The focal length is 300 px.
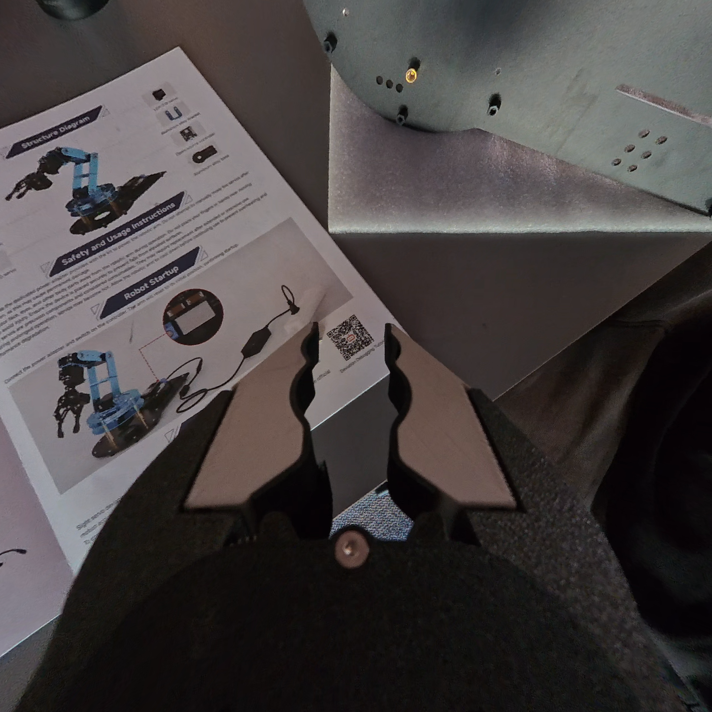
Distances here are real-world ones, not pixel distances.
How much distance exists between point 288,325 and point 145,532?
0.130m

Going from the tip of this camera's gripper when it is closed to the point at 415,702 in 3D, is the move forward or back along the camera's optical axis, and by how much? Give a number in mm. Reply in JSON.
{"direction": "back", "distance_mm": 116}

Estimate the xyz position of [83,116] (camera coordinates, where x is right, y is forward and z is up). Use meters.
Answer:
(-0.190, 0.208, 0.166)

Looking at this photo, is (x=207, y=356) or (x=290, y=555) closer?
(x=290, y=555)

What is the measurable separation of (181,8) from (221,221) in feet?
0.628

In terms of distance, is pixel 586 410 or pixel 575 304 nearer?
pixel 575 304

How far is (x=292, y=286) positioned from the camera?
0.182 m

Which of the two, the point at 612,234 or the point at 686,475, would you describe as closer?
the point at 612,234

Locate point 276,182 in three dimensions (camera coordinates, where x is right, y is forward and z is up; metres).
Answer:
(-0.052, 0.197, 0.114)

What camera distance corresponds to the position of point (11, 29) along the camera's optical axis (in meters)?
0.225

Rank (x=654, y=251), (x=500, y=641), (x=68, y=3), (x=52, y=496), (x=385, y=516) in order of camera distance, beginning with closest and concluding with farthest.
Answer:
(x=500, y=641), (x=52, y=496), (x=654, y=251), (x=68, y=3), (x=385, y=516)

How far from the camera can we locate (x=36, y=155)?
200mm

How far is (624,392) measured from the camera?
10.36 inches

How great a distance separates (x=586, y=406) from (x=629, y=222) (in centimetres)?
15.5

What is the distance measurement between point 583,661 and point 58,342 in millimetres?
246

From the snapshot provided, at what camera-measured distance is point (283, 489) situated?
6.7 centimetres

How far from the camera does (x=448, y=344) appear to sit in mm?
174

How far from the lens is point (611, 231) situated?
7.39 inches

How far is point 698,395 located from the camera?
0.242 metres

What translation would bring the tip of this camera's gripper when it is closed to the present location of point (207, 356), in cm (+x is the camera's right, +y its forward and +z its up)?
(-8.6, 1.9, -1.5)

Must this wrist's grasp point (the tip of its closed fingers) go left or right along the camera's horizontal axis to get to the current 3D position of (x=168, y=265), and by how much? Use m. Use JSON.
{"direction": "left", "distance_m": 0.116}

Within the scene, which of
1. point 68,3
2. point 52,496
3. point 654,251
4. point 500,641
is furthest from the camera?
point 68,3

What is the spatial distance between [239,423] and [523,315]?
168 millimetres

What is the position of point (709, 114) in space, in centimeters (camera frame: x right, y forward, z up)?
(17.7, 14.9, 12.1)

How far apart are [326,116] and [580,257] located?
19.3cm

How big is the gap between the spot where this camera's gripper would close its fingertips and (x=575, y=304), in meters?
0.135

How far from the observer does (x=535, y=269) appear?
0.183m
